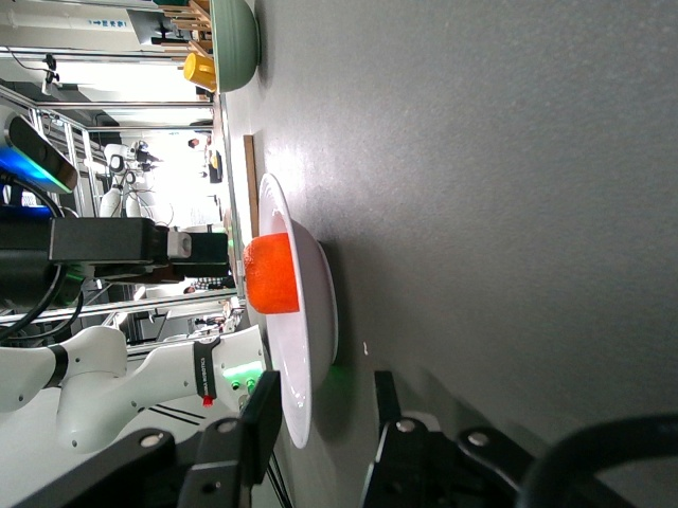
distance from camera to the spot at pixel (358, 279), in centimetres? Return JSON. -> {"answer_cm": 24.3}
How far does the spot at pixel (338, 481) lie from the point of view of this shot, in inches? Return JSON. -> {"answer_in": 13.3}
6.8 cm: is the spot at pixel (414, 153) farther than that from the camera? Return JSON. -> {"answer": true}
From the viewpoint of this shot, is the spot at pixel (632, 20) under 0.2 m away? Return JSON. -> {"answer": true}
